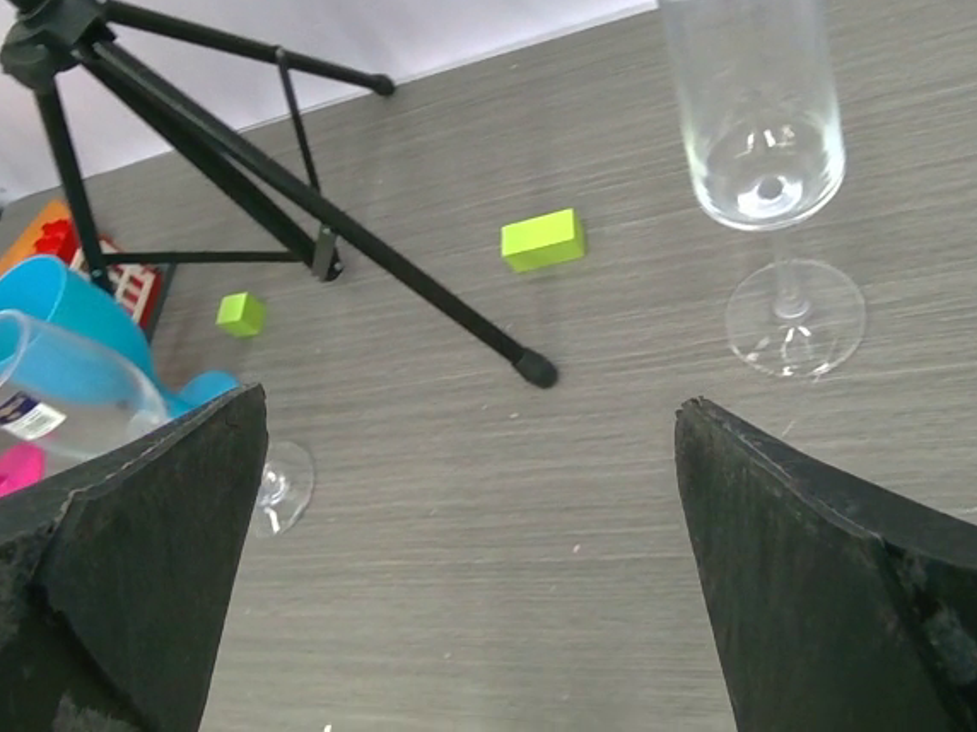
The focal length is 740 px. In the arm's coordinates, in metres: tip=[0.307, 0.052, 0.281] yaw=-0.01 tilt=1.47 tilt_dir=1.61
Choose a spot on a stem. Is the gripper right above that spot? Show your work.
Stem: at (789, 306)
Where the gripper would land: (711, 639)
Error right in the image ≈ 0.072 m
Error up in the image ≈ 0.164 m
Image right, in the arm's axes = (cos(yaw), sin(yaw)) = (cos(-0.01), sin(-0.01)) = (1.000, -0.010)
Image up, in the arm's axes = (-sin(yaw), cos(yaw)) = (0.010, 1.000)
Move = error right · image right + error up · image up = 0.072 · (1.000, -0.010) + 0.164 · (0.010, 1.000) = (0.074, 0.163) m
New position = tip + move = (0.307, 0.052) + (0.074, 0.163) = (0.381, 0.215) m
Length of the move = √(0.074² + 0.163²) = 0.179 m
Lined up (within 0.02 m)? 0.179 ≥ 0.02, so no
